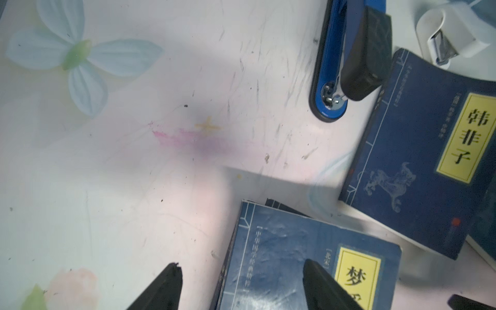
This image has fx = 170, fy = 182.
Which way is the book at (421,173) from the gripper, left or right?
right

